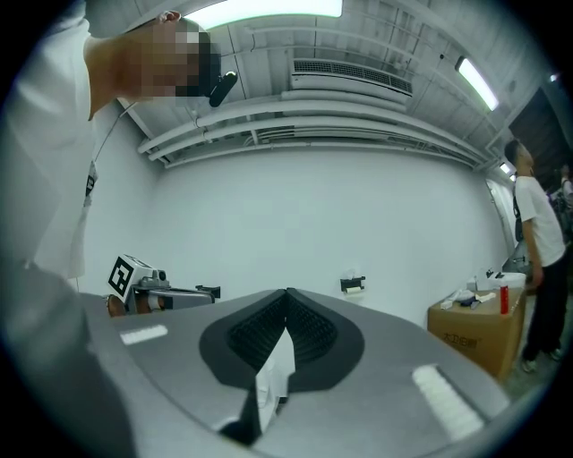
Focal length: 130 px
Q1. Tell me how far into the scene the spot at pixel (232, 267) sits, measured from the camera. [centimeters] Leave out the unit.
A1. 109.8

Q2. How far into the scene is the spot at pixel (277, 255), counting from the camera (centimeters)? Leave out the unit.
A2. 110.9

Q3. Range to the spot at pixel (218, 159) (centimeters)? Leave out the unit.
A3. 154.2

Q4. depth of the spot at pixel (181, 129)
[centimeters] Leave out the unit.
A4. 102.1

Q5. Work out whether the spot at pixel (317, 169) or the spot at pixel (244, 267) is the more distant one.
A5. spot at pixel (317, 169)

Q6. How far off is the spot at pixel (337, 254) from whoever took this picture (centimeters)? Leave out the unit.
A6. 107.5

